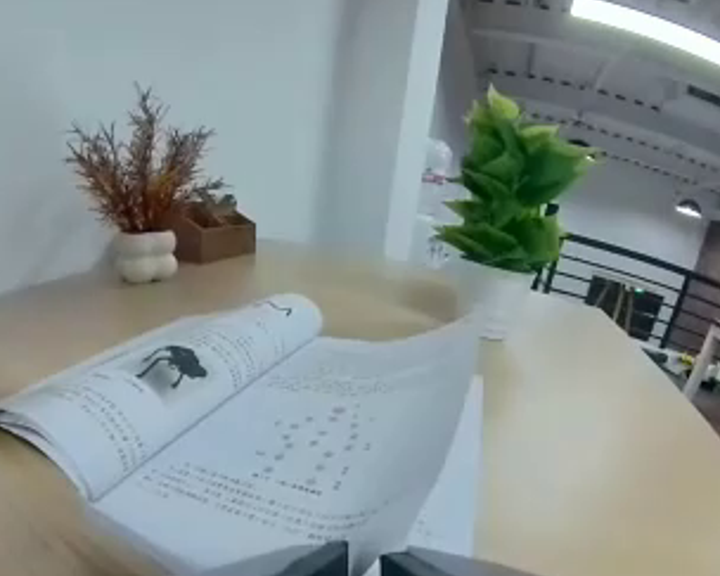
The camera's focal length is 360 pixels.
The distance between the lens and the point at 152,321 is 390 mm.
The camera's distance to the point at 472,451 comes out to 212 mm.
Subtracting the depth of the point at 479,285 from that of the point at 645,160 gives 3654 mm.
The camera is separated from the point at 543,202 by 387 mm.
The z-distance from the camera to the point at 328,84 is 1329 mm.
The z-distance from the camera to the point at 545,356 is 423 mm.
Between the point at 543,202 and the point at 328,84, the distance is 1204 mm.
